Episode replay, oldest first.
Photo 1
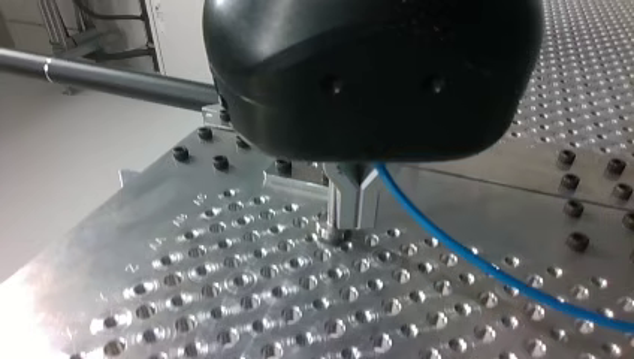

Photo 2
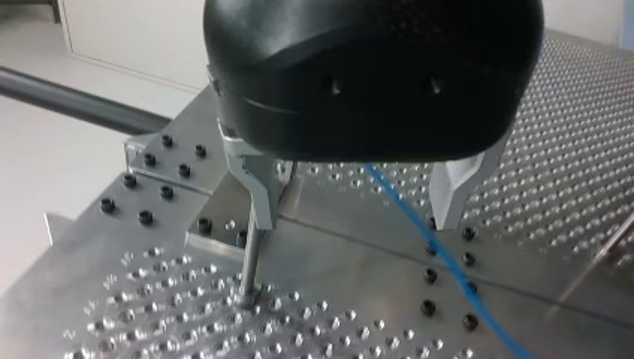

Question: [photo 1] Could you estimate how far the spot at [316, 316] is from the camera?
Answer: 7.9 in

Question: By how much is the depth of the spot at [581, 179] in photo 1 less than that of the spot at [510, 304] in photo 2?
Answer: 1.9 in

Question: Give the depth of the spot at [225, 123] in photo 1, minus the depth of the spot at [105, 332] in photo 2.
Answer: 3.1 in

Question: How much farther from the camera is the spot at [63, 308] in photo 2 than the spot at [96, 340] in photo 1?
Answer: 3.2 in

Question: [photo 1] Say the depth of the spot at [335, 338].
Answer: 7.6 in

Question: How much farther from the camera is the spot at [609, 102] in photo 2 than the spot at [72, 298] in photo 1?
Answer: 18.1 in

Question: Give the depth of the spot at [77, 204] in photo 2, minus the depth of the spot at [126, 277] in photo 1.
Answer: 39.9 in

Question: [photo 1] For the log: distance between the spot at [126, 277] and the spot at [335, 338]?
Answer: 4.2 in

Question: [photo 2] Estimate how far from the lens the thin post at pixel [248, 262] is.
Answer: 10.9 in

